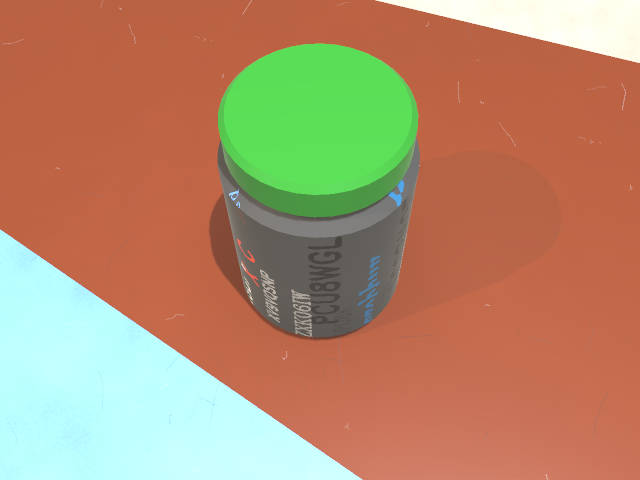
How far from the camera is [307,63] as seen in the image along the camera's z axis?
0.687 feet

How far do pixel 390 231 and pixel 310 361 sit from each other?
74 mm

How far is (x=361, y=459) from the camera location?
0.793 ft

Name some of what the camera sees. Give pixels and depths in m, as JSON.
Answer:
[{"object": "jar", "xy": [319, 184], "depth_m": 0.185}]

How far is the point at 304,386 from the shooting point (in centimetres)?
25.6

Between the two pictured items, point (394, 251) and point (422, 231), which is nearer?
point (394, 251)

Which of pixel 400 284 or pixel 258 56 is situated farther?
pixel 258 56

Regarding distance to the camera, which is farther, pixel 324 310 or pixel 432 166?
pixel 432 166

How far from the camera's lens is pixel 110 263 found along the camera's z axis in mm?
286

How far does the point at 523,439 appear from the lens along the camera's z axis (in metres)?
0.245

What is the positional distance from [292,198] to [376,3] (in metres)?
0.222

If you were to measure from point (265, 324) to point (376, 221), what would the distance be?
8.8cm

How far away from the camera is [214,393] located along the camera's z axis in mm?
255

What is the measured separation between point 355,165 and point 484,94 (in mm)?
172

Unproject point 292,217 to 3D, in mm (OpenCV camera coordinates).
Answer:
(-8, -7, 199)

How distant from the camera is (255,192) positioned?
0.195 meters

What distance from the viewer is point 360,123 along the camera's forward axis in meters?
0.196

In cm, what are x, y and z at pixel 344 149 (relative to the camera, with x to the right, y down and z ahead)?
(0.7, -2.6, 19.1)
